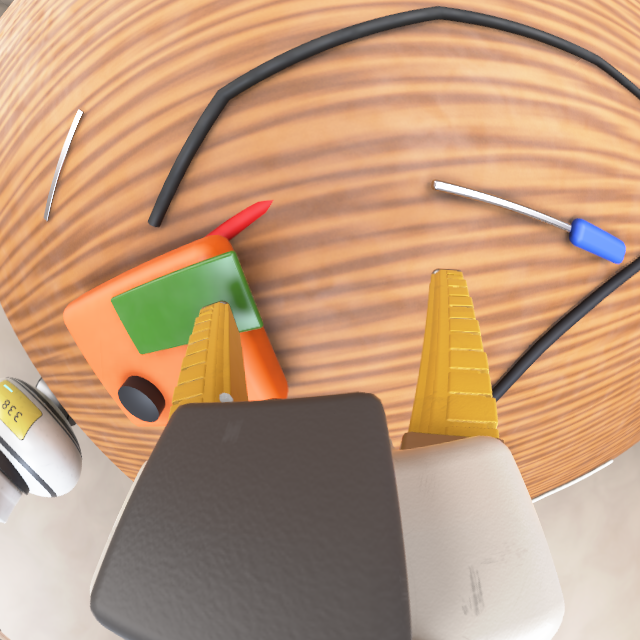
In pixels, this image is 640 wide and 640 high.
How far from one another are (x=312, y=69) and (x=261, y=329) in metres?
0.226

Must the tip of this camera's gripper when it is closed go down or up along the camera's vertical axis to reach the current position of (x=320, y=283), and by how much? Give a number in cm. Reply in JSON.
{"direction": "up", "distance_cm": 2.2}

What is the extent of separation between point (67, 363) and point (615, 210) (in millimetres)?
791

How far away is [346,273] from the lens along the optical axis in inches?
9.39

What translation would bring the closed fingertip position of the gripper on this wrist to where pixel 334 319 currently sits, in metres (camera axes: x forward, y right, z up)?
(0.092, 0.007, -0.009)

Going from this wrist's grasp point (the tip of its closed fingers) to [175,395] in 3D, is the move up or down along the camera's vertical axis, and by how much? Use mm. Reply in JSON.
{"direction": "down", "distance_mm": 37}

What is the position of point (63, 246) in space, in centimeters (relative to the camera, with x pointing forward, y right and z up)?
(22.9, -30.8, 8.8)

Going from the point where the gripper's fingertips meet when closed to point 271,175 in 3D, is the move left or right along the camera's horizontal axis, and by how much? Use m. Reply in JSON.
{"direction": "left", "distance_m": 0.045}

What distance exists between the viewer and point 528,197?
0.190 m

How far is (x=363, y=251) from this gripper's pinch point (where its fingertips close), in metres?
0.082

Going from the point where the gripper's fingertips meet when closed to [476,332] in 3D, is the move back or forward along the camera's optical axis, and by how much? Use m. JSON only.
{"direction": "back", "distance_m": 0.078}

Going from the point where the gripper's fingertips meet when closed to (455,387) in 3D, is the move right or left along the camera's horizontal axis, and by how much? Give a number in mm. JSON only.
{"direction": "right", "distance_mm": 32}

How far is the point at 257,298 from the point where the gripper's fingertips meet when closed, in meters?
0.107

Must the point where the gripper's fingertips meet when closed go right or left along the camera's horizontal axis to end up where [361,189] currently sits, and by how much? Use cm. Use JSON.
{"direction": "right", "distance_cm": 2.6}

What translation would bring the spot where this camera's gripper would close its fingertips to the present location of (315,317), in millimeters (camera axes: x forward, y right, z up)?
(92, -10, -7)

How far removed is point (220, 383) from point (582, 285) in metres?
0.371

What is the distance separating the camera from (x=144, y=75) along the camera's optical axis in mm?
148

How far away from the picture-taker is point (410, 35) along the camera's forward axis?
0.133m

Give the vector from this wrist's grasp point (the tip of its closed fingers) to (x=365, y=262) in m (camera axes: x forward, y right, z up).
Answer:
(0.064, 0.032, 0.039)

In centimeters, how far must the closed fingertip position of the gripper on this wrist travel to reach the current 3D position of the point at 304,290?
8.3
